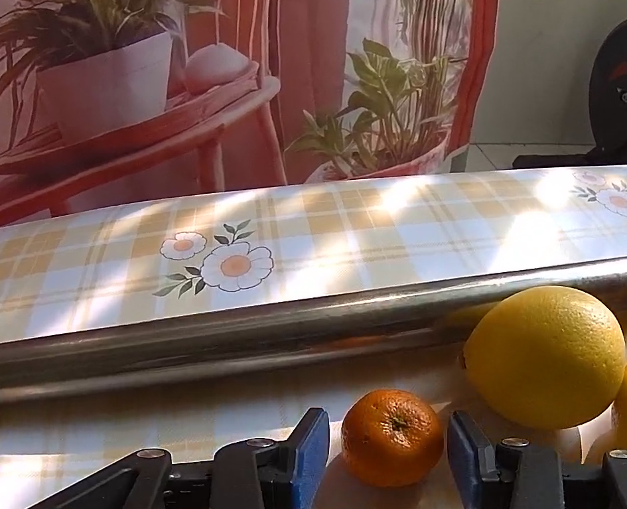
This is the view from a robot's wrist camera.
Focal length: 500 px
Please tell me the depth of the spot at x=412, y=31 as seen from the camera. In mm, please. 686 mm
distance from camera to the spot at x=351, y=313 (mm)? 193 mm
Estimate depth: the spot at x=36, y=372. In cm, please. 18.1 cm
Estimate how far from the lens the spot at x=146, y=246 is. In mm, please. 278 mm
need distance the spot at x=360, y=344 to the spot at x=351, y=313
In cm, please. 1.3 cm
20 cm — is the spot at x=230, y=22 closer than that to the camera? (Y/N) N
